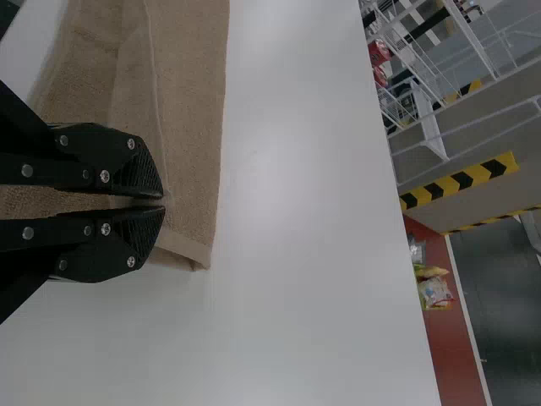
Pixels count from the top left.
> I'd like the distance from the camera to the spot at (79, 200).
Approx. 0.25 m
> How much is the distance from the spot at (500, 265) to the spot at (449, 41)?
Approx. 2.64 m
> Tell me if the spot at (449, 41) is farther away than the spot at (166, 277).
Yes
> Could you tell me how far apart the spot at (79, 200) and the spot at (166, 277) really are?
Approx. 0.09 m
